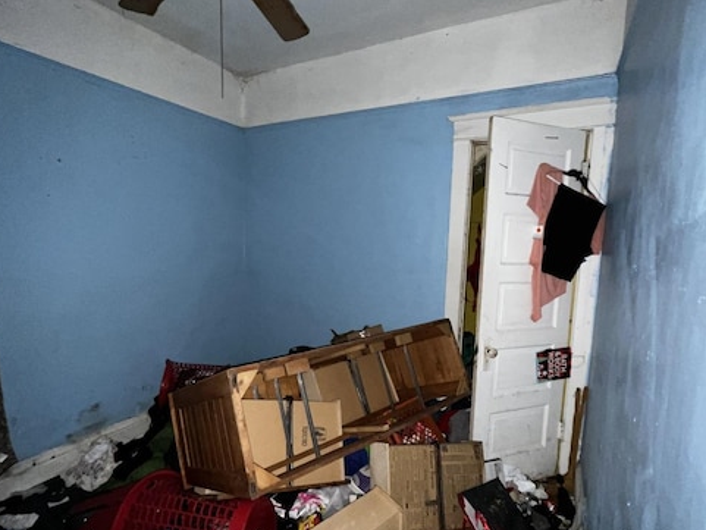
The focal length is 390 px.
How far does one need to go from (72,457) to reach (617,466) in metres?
3.18

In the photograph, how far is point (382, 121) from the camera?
3130mm

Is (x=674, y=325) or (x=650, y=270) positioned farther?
(x=650, y=270)

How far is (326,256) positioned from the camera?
3472mm

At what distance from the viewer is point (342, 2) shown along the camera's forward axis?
257 cm

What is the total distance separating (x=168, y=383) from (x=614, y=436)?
2.59 metres

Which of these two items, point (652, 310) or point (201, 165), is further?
point (201, 165)

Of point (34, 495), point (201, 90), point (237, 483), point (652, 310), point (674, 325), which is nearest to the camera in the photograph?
point (674, 325)

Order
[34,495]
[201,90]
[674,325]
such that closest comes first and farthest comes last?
1. [674,325]
2. [34,495]
3. [201,90]

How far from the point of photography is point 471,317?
3.55 m

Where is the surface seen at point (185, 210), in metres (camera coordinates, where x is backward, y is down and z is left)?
(-3.34, -0.45, 1.41)

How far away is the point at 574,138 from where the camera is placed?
240cm

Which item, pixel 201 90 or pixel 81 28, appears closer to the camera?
pixel 81 28

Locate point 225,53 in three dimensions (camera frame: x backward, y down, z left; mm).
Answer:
(-3309, -1729, 1050)

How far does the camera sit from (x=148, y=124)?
119 inches

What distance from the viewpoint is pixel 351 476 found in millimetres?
2206

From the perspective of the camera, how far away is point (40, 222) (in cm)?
244

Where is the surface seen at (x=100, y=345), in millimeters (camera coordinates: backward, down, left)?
(-2785, 581, 1798)

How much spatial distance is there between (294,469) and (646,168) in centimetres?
182

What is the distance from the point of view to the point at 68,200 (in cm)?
257

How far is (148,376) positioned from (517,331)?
2.79m

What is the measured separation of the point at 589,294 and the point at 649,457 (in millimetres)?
1641

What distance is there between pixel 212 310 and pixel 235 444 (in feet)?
7.28
